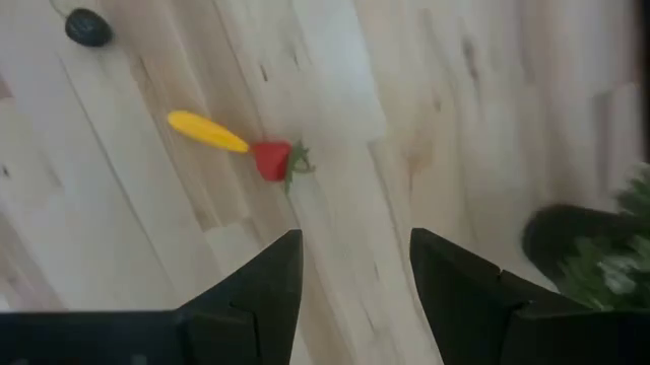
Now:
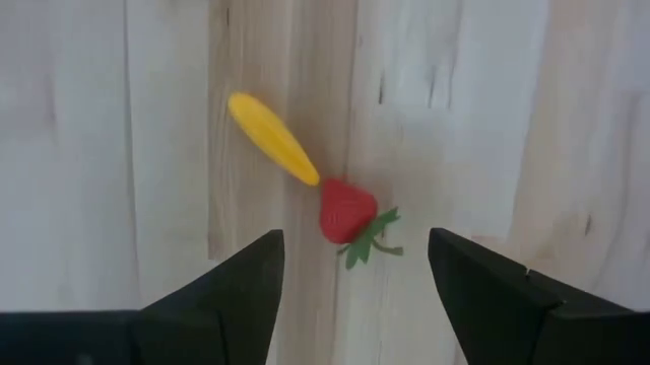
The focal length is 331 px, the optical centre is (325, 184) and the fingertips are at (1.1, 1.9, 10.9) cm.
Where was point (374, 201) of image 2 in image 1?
[286, 144]
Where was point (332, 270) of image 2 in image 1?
[284, 200]
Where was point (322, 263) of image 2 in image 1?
[276, 199]
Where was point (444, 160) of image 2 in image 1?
[324, 100]
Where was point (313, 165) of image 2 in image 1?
[241, 139]
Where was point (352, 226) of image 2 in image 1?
[278, 165]
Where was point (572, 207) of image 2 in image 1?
[420, 97]
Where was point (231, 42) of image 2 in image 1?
[153, 83]
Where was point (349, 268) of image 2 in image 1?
[287, 192]
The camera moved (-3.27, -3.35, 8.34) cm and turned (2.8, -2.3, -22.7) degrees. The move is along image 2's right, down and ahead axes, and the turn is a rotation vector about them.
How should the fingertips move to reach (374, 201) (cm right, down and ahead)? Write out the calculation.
In image 1: (286, 144)
Lens distortion: small
Without the rotation = (286, 144) rotated by (-2.8, 2.3, 22.7) degrees = (314, 151)
Shift in x = 314 - 374 = -60 px
Pixels from centre = 314 - 325 = -11 px
Depth = (focal length × move right - pixels from centre × move ahead) / shift = (331 × (-3.27) - (-11) × 8.34) / (-60) = (-1082.37 - (-91.74)) / (-60) = -990.63 / (-60) = 16.5 cm
Right of the camera = (x - centre x) × depth / focal length = (374 - 325) × 16.5 / 331 = 2.4 cm
Down from the camera = (y - centre y) × depth / focal length = (201 - 184) × 16.5 / 331 = 0.8 cm
Offset = (right, down, depth) - fingertips = (2.4, 0.8, 16.5) - (1.1, 1.9, 10.9) = (1.3, -1.1, 5.6) cm
If I closed now, would that point be between the fingertips? no
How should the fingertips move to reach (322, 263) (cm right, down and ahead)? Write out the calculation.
In image 1: (276, 199)
Lens distortion: small
Without the rotation = (276, 199) rotated by (-2.8, 2.3, 22.7) degrees = (284, 197)
Shift in y = 197 - 263 = -66 px
Pixels from centre = 197 - 184 = 13 px
Depth = (focal length × move down - pixels from centre × move ahead) / shift = (331 × (-3.35) - 13 × 8.34) / (-66) = (-1108.85 - 108.42) / (-66) = -1217.27 / (-66) = 18.4 cm
Right of the camera = (x - centre x) × depth / focal length = (322 - 325) × 18.4 / 331 = -0.2 cm
Down from the camera = (y - centre y) × depth / focal length = (263 - 184) × 18.4 / 331 = 4.4 cm
Offset = (right, down, depth) - fingertips = (-0.2, 4.4, 18.4) - (1.1, 1.9, 10.9) = (-1.3, 2.5, 7.5) cm
If I closed now, would that point be between the fingertips? no
